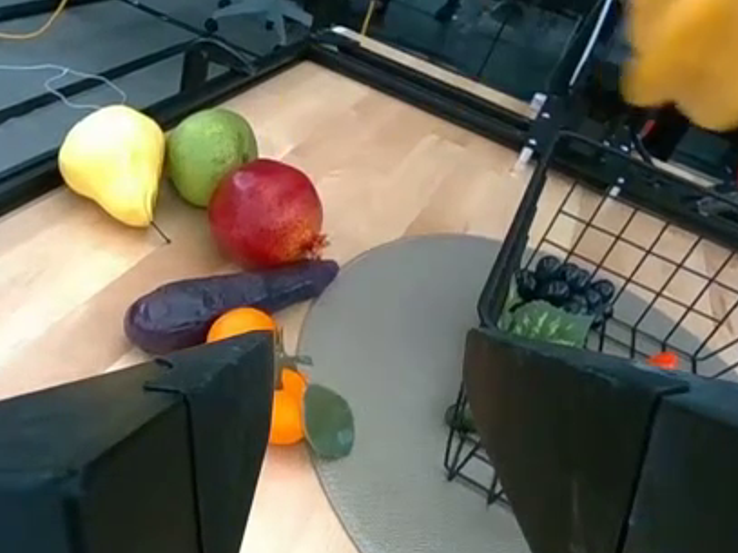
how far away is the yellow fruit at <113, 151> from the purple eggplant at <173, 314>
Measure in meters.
Around 0.151 meters
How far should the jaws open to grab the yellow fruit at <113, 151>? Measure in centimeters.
Around 7.8 centimeters
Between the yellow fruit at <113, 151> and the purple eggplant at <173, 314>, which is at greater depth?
The yellow fruit
